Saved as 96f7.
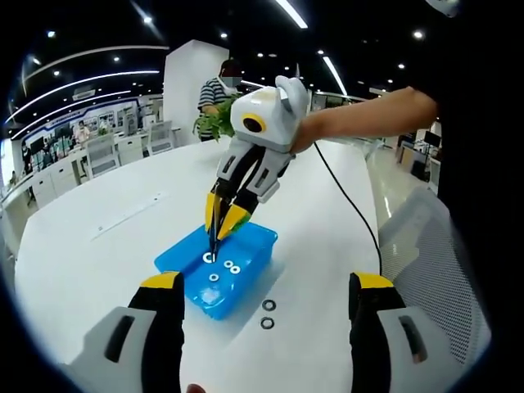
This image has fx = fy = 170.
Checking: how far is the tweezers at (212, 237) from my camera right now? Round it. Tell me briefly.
Somewhere near 8 inches.
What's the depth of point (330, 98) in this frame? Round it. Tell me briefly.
206 inches or so.
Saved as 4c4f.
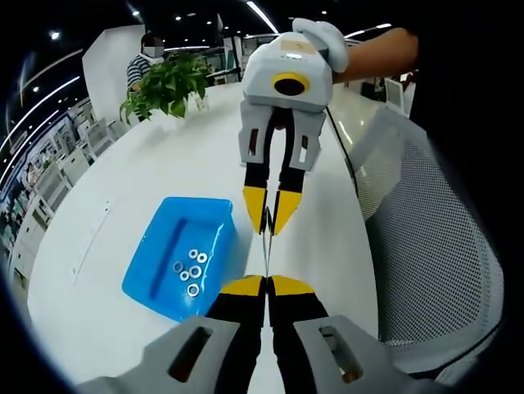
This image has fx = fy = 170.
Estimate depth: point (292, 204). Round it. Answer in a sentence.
It's roughly 6 inches from the lens.
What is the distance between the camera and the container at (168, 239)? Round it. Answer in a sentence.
The camera is 10 inches from the container at (168, 239).
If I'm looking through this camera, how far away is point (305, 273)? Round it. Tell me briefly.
Roughly 8 inches from the viewpoint.
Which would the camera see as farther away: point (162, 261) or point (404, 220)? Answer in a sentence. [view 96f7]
I'd go with point (404, 220).
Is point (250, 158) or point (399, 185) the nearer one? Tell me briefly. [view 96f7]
Point (250, 158), I think.
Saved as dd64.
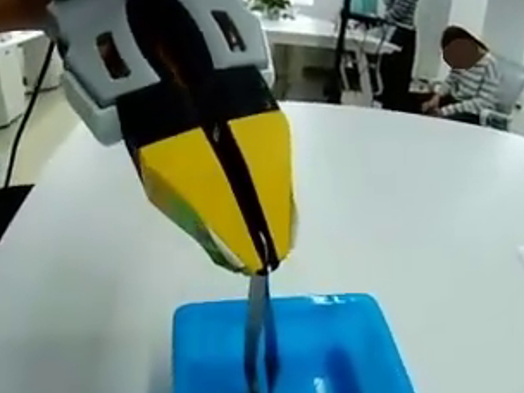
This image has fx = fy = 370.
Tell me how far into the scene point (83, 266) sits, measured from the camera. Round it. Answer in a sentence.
It's about 11 inches away.
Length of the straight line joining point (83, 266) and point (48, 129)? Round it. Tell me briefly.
~109 inches
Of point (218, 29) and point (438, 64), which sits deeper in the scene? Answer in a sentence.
It's point (438, 64).
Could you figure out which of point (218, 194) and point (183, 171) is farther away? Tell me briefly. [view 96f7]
Point (183, 171), I'd say.
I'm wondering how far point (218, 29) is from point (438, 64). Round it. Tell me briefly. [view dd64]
Just about 183 inches.
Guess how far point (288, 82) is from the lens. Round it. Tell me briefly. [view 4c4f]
Looks like 4 inches.
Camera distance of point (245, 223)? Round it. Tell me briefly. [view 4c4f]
Approximately 11 inches.
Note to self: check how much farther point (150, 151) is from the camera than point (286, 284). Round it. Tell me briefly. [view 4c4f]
Estimated 16 inches.
